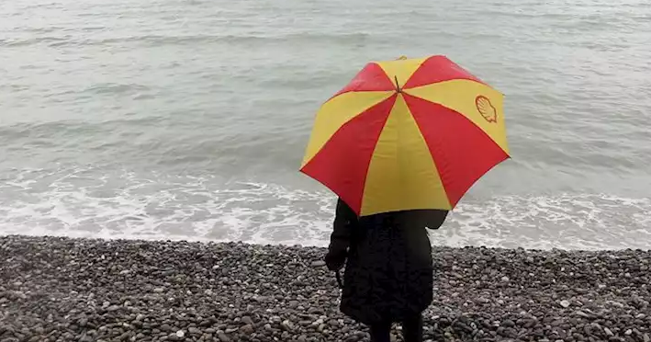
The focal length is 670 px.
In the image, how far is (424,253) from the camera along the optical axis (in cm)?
355

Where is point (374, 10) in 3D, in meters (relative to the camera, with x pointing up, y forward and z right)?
(8.69, 36.00, 2.69)

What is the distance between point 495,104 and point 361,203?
2.93 ft

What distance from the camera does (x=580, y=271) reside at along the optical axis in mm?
5908

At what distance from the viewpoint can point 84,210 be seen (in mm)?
9260

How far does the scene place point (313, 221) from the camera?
856 cm

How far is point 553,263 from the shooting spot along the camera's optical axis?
6.10 metres

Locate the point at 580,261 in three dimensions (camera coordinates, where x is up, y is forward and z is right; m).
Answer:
(-0.86, 6.10, 2.42)

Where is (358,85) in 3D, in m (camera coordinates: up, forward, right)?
(0.42, 3.32, 0.17)

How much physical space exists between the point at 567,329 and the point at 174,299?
10.1 ft

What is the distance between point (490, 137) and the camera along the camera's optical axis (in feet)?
10.3

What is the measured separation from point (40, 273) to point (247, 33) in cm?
2122

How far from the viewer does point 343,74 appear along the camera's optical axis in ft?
61.2

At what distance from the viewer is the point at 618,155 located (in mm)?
10605

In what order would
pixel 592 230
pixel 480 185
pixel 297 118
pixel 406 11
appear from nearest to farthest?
pixel 592 230 → pixel 480 185 → pixel 297 118 → pixel 406 11

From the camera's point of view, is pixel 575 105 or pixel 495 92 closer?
pixel 495 92

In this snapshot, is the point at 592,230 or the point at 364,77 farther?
the point at 592,230

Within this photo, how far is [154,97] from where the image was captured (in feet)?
52.7

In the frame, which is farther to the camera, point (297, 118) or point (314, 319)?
point (297, 118)

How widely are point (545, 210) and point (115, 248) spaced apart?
5252mm

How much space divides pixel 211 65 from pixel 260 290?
15.1 m

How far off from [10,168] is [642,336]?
32.1 feet

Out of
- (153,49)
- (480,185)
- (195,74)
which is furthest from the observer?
(153,49)
